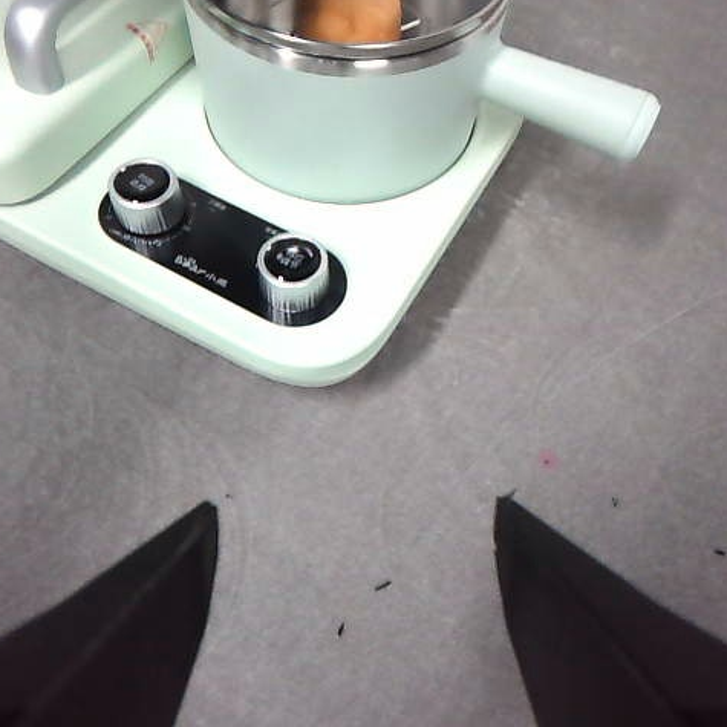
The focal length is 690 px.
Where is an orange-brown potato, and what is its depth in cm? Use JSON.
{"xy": [351, 16], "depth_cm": 31.7}
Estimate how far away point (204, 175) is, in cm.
36.6
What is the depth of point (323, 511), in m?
0.34
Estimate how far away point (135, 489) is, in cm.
33.6
